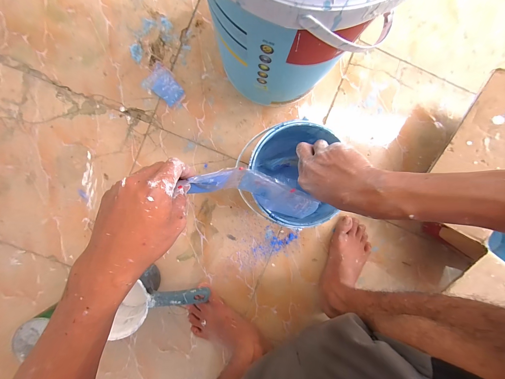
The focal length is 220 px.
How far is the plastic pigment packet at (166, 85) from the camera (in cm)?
51.7
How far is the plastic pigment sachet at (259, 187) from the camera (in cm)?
33.1
